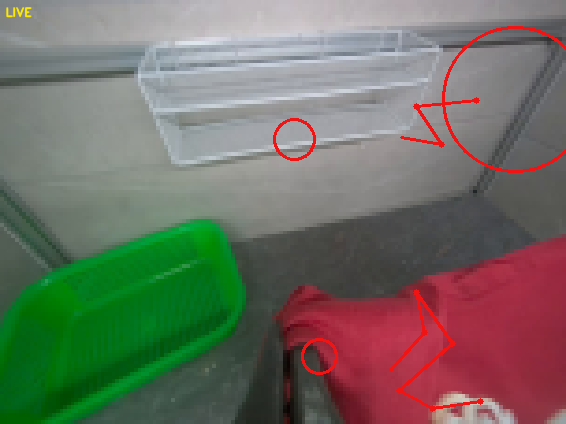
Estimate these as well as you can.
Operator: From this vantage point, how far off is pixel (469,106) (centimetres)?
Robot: 57.4 centimeters
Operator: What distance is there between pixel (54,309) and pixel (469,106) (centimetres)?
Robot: 101.0 centimeters
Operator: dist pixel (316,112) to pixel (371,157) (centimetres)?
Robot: 21.4 centimeters
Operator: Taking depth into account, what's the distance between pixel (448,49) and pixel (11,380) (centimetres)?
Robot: 93.8 centimeters
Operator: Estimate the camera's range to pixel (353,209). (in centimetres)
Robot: 71.0 centimeters
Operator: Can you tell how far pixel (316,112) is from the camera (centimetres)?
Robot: 47.9 centimeters
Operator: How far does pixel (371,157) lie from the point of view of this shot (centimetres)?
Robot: 60.6 centimeters
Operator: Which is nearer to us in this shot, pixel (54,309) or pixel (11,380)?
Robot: pixel (11,380)
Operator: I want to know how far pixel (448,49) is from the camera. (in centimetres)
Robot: 47.3 centimeters
